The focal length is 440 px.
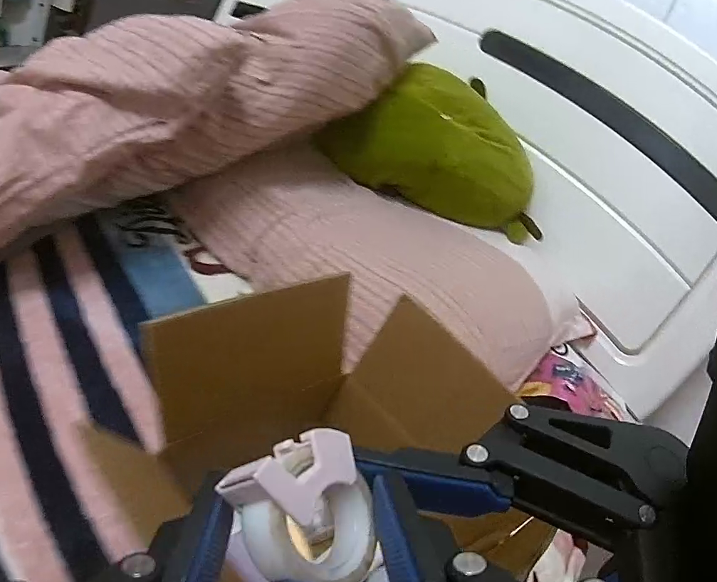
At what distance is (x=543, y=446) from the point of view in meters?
0.129

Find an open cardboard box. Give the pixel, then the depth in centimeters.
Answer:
[263,358], 22.3 centimeters

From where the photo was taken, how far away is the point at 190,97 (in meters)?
0.366

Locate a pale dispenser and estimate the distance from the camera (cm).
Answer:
[305,514], 9.2 cm

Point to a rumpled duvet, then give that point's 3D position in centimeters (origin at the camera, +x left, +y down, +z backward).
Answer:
(21, 130), at (30.1, -16.9, -29.9)

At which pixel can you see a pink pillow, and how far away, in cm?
[377,272], 44.9 cm

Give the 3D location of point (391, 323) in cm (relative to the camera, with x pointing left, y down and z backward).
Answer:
(-2.0, 1.9, -26.0)

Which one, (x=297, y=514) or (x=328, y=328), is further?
(x=328, y=328)

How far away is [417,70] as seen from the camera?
613 millimetres

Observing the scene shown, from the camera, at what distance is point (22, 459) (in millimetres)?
226

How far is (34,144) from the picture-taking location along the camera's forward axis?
305mm

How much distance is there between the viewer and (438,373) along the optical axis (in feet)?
0.806

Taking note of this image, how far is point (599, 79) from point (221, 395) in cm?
72.1

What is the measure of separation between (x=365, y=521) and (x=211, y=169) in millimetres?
478

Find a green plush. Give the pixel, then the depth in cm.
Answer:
(433, 151), 57.1 cm

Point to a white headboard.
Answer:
(626, 123)

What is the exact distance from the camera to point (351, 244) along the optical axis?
0.485 m

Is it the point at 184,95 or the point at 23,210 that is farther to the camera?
the point at 184,95

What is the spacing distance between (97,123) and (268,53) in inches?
8.52

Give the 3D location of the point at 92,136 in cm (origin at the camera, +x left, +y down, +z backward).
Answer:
(23.9, -15.7, -33.9)

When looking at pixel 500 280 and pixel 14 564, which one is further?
pixel 500 280

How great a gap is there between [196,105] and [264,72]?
12.2 centimetres

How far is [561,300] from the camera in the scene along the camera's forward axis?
56.9 cm
